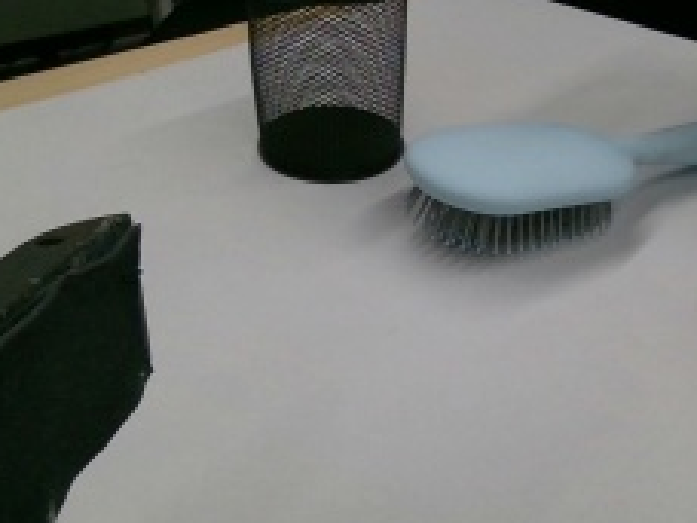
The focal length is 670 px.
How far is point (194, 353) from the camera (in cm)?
24.8
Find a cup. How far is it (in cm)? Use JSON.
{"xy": [310, 1], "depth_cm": 29.5}
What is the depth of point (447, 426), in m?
0.23
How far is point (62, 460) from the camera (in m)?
0.07
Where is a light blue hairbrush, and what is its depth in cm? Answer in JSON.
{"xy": [521, 185], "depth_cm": 28.6}
